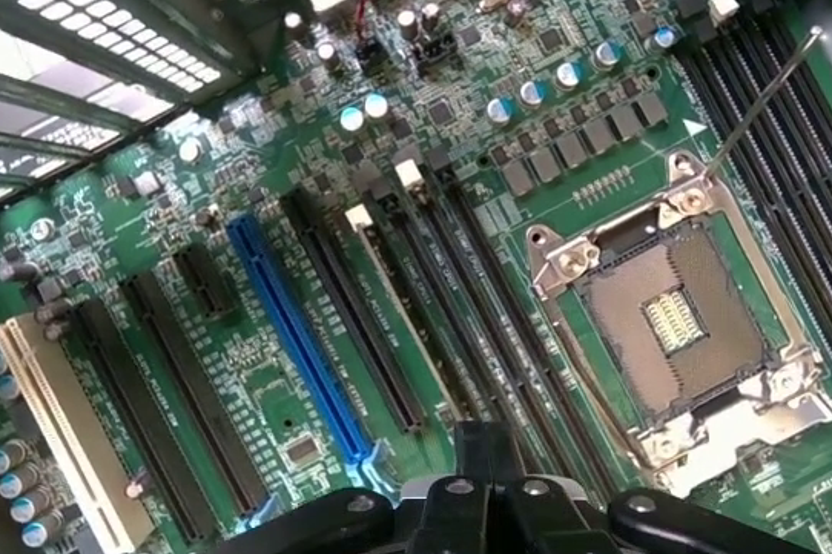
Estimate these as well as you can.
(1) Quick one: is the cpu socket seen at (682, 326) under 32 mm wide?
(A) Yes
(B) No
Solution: B
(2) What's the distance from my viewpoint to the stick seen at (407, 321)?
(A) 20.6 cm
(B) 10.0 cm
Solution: A
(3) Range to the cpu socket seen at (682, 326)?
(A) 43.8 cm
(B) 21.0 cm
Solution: B
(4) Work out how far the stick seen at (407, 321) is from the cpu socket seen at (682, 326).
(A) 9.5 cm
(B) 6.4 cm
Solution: A
